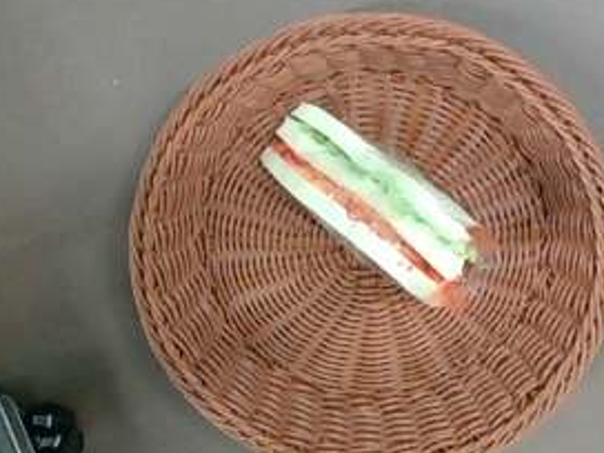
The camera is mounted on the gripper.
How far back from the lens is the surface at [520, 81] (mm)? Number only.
473
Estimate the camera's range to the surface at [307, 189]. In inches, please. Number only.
19.4
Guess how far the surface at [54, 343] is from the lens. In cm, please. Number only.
60.2
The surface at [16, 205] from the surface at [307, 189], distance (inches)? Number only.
8.2
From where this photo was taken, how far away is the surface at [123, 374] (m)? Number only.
0.605
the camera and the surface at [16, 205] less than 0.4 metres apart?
No.
